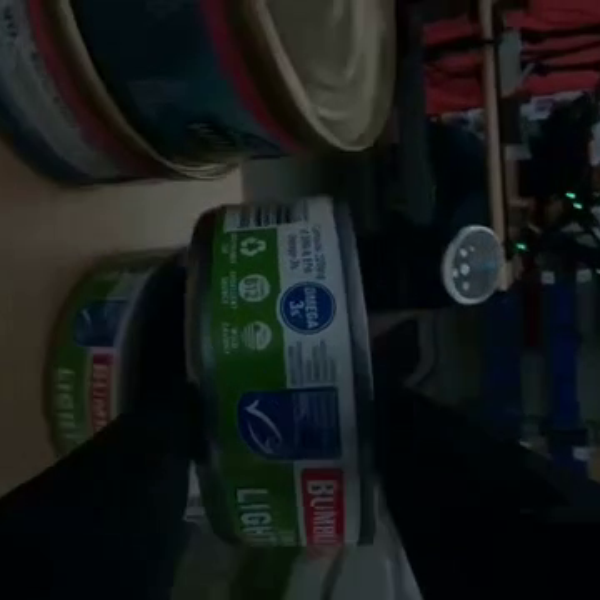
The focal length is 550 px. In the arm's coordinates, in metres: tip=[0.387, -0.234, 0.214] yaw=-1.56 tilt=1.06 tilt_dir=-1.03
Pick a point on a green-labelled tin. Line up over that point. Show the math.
Green-labelled tin: at (280, 375)
Going straight down, the gripper lands at: (101, 386)
Error right in the picture: about -0.014 m (measured in the arm's xy plane; from this camera angle, the point appears right of the landing spot)
Error up in the picture: about 0.004 m
Picture right, in the arm's axes = (cos(yaw), sin(yaw)) = (cos(-1.56), sin(-1.56)) = (0.011, -1.000)
Picture up, in the arm's axes = (-sin(yaw), cos(yaw)) = (1.000, 0.011)
Move = error right * picture right + error up * picture up = -0.014 * (0.011, -1.000) + 0.004 * (1.000, 0.011) = (0.004, 0.014) m
New position = tip + move = (0.387, -0.234) + (0.004, 0.014) = (0.391, -0.220) m
Distance to move = sqrt(0.004^2 + 0.014^2) = 0.015 m
Already lined up (within 0.02 m)? 0.015 < 0.02, so yes
